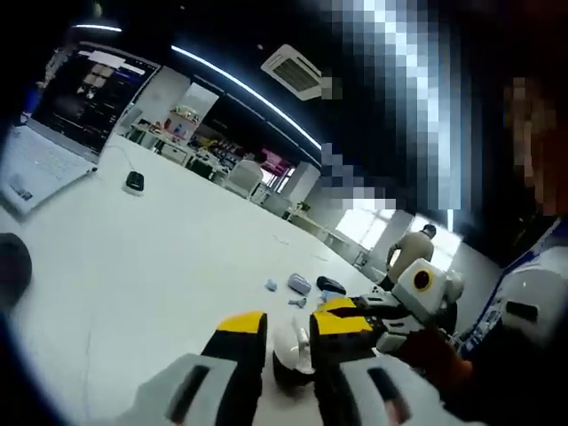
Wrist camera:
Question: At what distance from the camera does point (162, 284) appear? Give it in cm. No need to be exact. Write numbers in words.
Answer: Sixteen centimetres

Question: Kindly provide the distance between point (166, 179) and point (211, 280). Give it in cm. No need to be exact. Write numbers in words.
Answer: Forty-six centimetres

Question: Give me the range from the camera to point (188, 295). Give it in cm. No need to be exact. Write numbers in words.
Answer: Eighteen centimetres

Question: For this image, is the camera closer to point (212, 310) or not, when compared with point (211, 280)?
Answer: Yes

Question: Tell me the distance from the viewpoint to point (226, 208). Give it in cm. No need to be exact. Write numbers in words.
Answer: Sixty-seven centimetres

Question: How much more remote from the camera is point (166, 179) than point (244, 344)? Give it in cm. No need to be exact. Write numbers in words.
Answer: Forty-four centimetres

